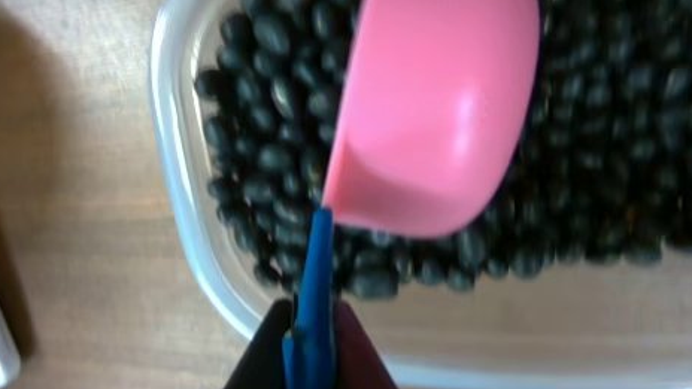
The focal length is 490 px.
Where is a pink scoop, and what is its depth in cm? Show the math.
Location: (442, 69)
Edges: (349, 65), (526, 105)
Size in pixels = √((526 − 349)² + (105 − 65)²) = 181 px
Physical size ≈ 4.3 cm
Distance from the camera = focal length × physical size / size in pixels = 490 × 4.3 / 181 = 11.6 cm
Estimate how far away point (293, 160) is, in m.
0.14
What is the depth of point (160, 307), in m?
0.23
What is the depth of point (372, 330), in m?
0.20
